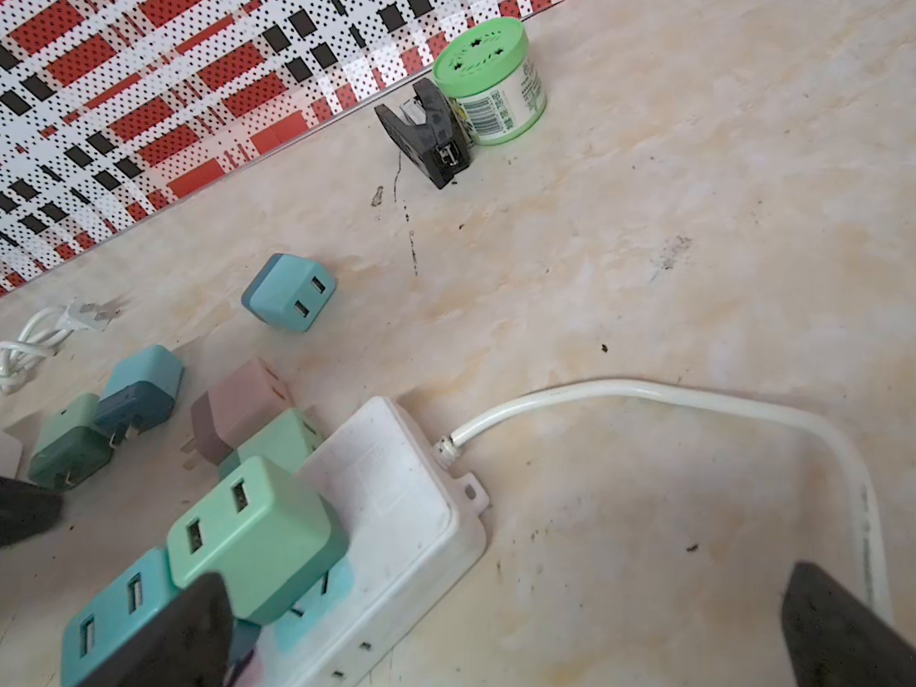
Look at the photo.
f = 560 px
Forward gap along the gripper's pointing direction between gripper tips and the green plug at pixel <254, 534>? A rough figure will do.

0.07 metres.

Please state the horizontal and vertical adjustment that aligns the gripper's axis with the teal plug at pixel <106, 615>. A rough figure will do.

Left by 0.13 metres, down by 0.08 metres.

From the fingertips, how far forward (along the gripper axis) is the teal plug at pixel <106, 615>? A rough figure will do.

0.06 metres.

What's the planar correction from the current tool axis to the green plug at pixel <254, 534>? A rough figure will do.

Left by 0.08 metres, down by 0.06 metres.

